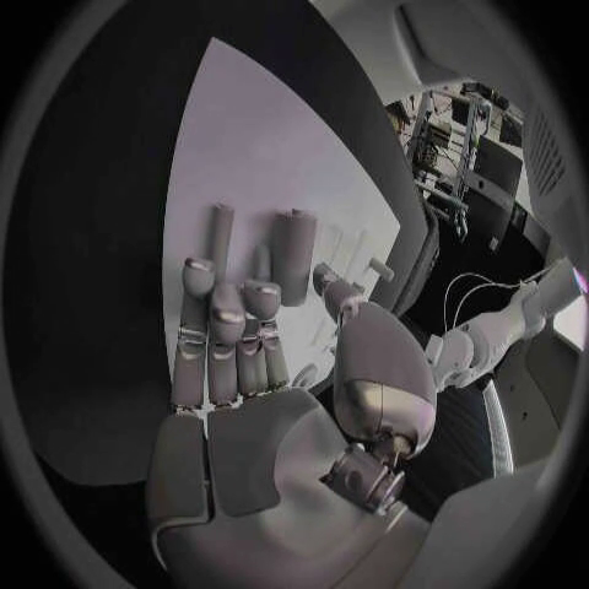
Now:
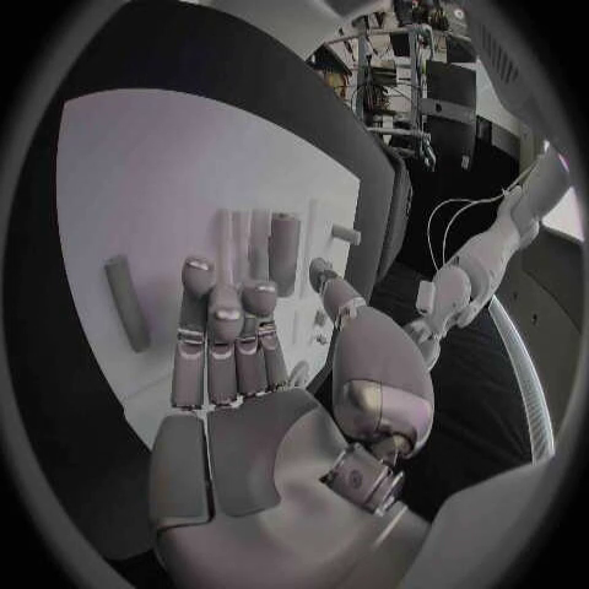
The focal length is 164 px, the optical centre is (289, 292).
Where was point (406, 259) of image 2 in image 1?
[419, 318]
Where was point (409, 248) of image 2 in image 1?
[423, 304]
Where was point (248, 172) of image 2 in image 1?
[330, 187]
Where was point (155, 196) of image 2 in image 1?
[265, 169]
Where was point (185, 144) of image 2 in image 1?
[298, 142]
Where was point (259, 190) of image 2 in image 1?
[333, 204]
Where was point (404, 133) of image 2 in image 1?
[443, 196]
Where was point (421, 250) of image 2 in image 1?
[434, 311]
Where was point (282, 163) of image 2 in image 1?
[353, 191]
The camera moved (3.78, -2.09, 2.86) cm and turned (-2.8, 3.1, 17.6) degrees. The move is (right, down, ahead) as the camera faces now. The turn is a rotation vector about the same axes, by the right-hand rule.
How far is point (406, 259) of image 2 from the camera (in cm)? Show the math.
Match in image 1: (419, 318)
Lens distortion: too large to triangulate
Depth by eye: about 219.1 cm
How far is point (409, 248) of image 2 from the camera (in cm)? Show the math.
Match in image 1: (423, 304)
Lens distortion: too large to triangulate
Depth by eye: about 212.0 cm
